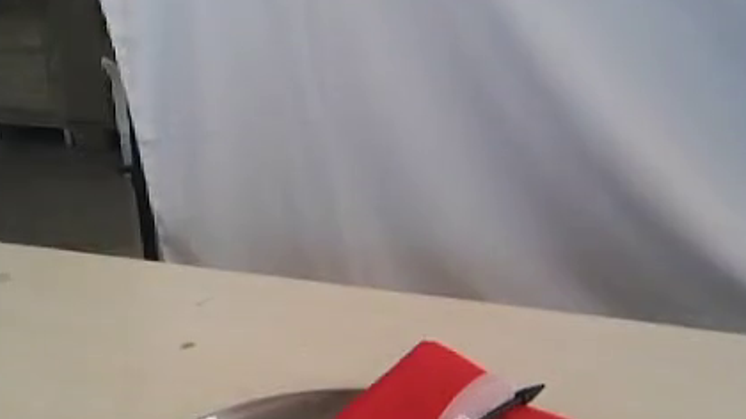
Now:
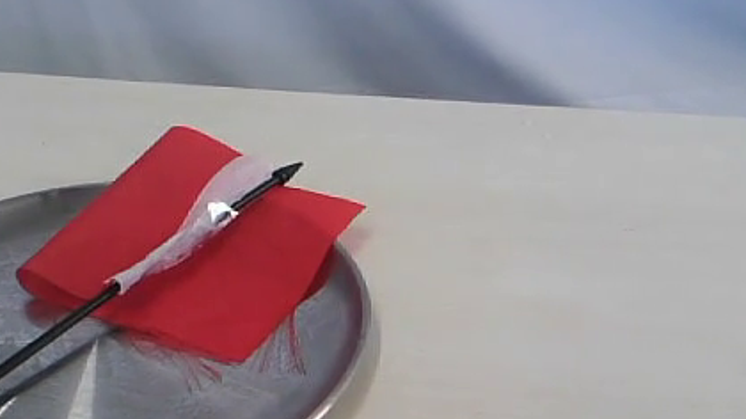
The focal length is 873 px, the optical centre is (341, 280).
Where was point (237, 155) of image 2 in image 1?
[481, 372]
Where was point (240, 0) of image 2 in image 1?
[479, 214]
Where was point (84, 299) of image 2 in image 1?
out of view
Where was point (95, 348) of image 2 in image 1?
out of view
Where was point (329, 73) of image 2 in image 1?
[561, 284]
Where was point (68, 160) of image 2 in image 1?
[322, 361]
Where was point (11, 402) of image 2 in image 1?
out of view
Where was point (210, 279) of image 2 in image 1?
out of view
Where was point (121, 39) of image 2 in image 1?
[366, 244]
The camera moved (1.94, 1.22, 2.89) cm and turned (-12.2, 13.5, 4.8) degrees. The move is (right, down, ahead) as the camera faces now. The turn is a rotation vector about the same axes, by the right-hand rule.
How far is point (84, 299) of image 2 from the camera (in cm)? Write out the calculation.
In image 1: out of view, so can't triangulate
Estimated depth ≈ 43.0 cm
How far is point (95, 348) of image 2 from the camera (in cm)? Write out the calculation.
In image 1: out of view, so can't triangulate
Estimated depth ≈ 41.6 cm
